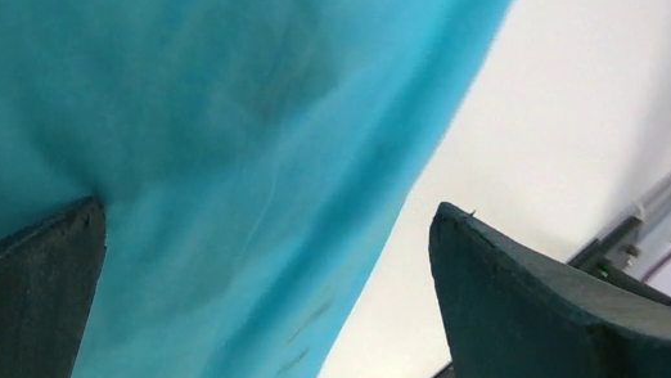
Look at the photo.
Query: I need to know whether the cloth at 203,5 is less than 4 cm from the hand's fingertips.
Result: no
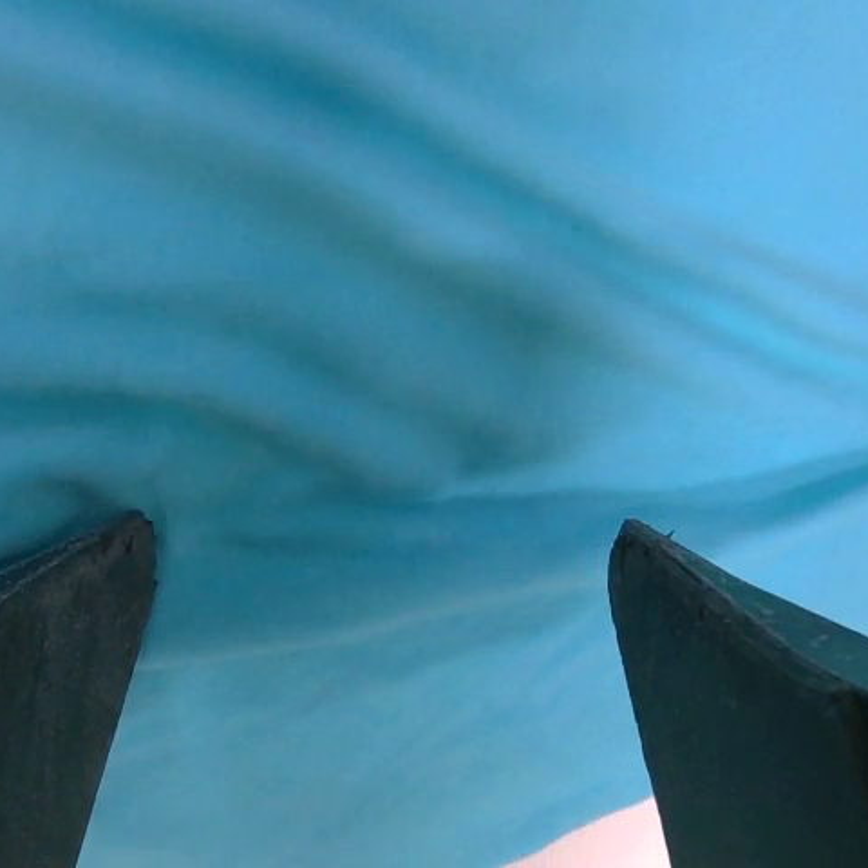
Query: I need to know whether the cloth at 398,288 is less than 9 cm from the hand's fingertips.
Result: yes
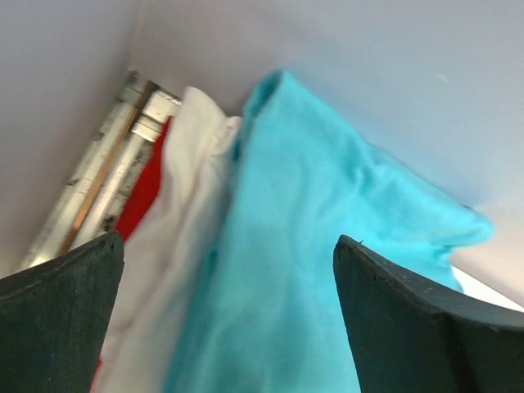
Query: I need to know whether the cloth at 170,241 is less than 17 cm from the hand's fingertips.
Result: yes
